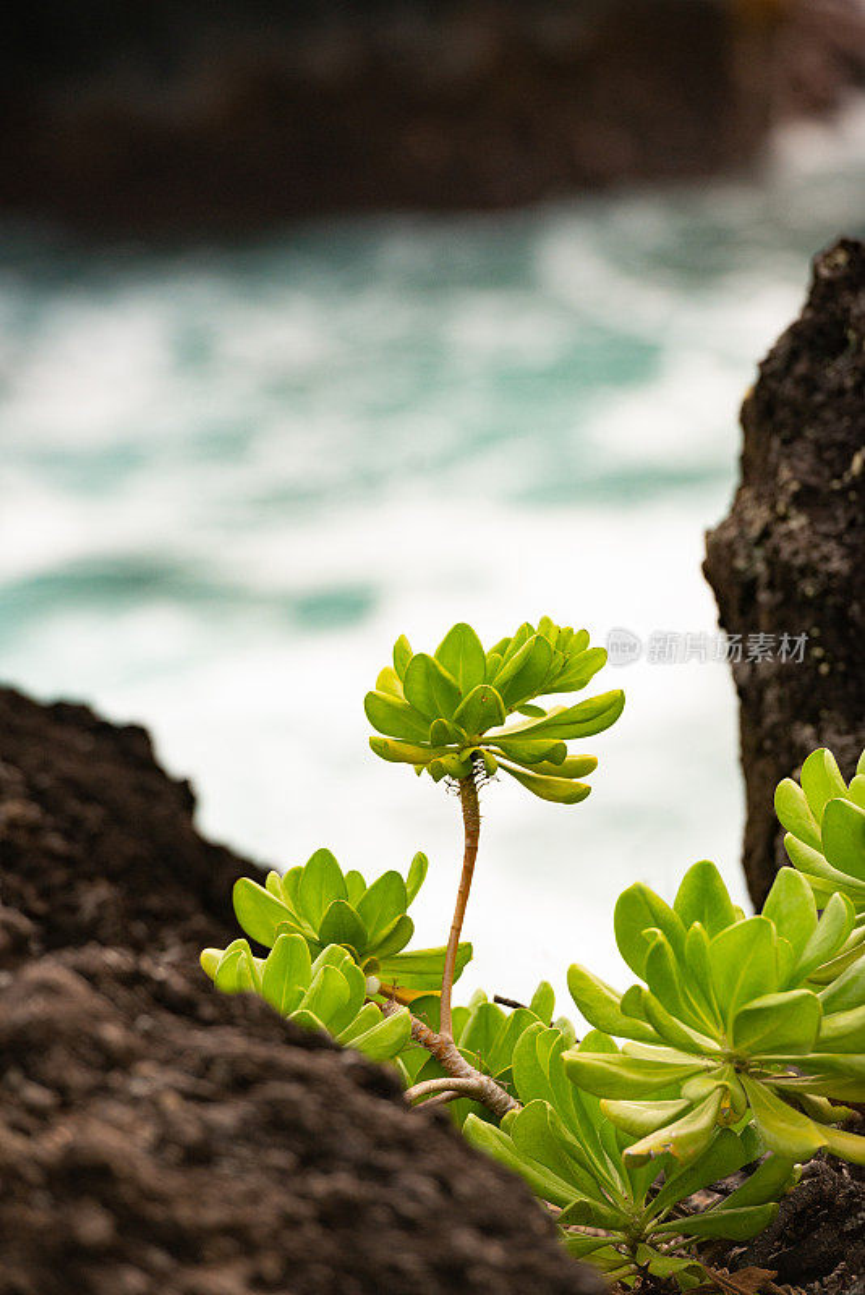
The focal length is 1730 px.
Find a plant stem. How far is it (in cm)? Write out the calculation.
Pixel: (464, 887)
Opposite edges: (444, 1036), (473, 768)
Size in pixels = sqrt((473 - 444)^2 + (1036 - 768)^2) = 270 px
True size: about 18.0 cm
Depth = focal length * true size / size in pixels = 1730 * 18.0 / 270 = 115.3 cm
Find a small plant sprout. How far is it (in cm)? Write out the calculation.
Pixel: (478, 730)
Opposite edges: (443, 1031), (527, 624)
Size in pixels = sqrt((527 - 443)^2 + (1031 - 624)^2) = 416 px
True size: about 27.5 cm
Depth = focal length * true size / size in pixels = 1730 * 27.5 / 416 = 114.4 cm
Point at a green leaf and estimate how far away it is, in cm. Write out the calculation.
Pixel: (626, 1074)
Opposite edges: (567, 1072), (705, 1069)
Size in pixels = sqrt((705 - 567)^2 + (1072 - 1069)^2) = 138 px
True size: about 7.6 cm
Depth = focal length * true size / size in pixels = 1730 * 7.6 / 138 = 95.3 cm
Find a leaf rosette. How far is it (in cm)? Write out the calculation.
Pixel: (614, 1179)
Opposite edges: (468, 1117), (741, 1240)
Size in pixels = sqrt((741 - 468)^2 + (1240 - 1117)^2) = 299 px
True size: about 18.1 cm
Depth = focal length * true size / size in pixels = 1730 * 18.1 / 299 = 104.7 cm
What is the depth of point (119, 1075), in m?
0.81
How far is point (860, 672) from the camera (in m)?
1.56
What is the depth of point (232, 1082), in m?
0.81
